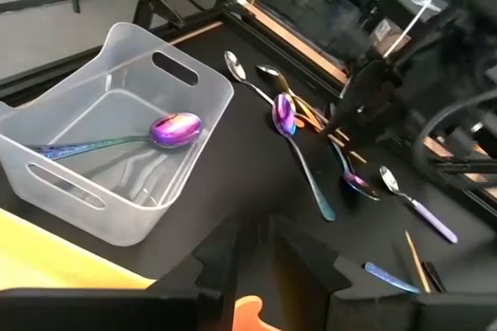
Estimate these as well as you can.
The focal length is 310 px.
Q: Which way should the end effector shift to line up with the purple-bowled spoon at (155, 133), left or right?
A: Left.
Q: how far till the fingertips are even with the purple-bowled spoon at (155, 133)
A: Roughly 223 mm.
